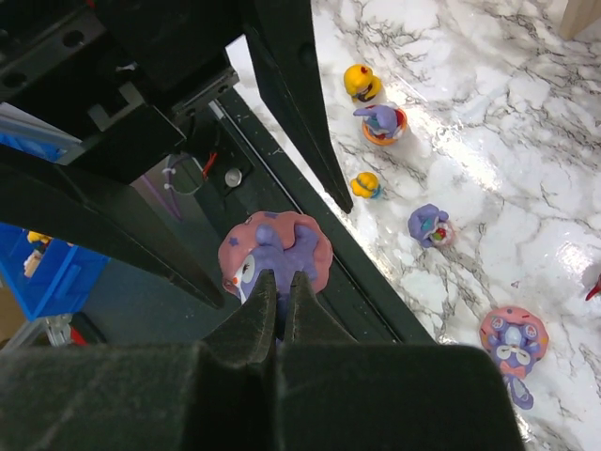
**What's the z-distance of pixel (392, 106) from the camera? Tell me briefly.**
Close to 468 mm.

**What's the z-distance of pixel (146, 256) from the camera? Tell me briefly.**
Close to 146 mm.

**What's the z-distance of pixel (135, 159) from the camera? Tell me briefly.**
Close to 169 mm.

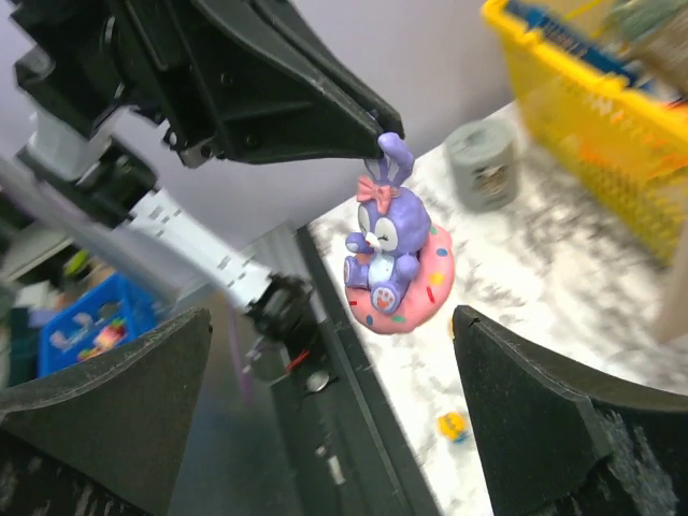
**What's the z-distance of pixel (446, 446) from the camera? Tell me briefly.**
Close to 515 mm.

**What's the z-distance of pixel (492, 338) from the camera? Tell me briefly.**
Close to 109 mm.

**What's the z-distance of pixel (624, 176) from the camera? Tell me briefly.**
Close to 512 mm.

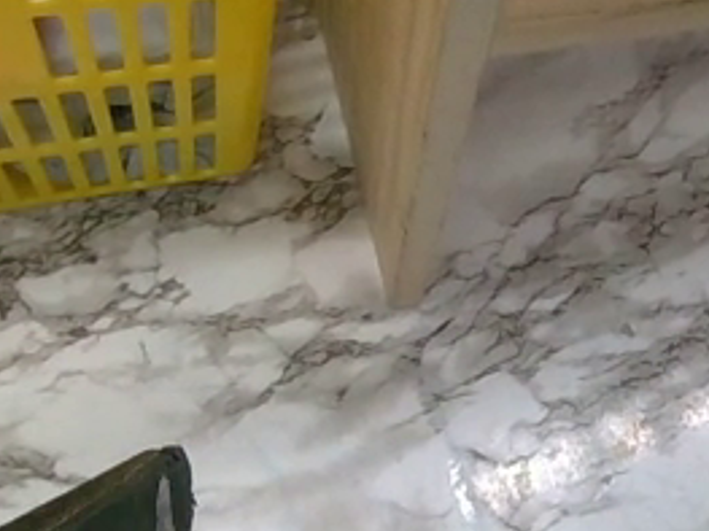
**What's the z-distance of pixel (510, 6) from the camera? Tell me briefly.**
Close to 278 mm.

**What's the z-distance of pixel (440, 516) from the camera? Tell me briefly.**
Close to 441 mm.

**What's the z-distance of pixel (527, 146) from the camera? Tell me briefly.**
Close to 506 mm.

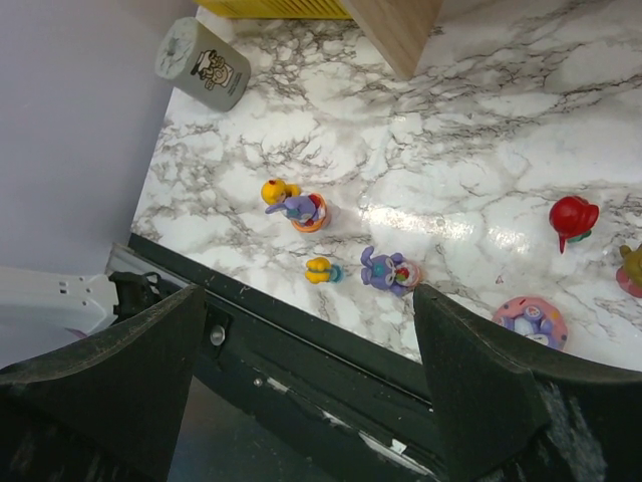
**What's the z-distance of pixel (158, 409) from the camera? Tell me briefly.**
Close to 108 mm.

**What's the z-distance of pixel (151, 114) from the camera? Tell me briefly.**
Close to 804 mm.

**What's the z-distance of pixel (476, 333) from the camera? Tell me briefly.**
Close to 95 mm.

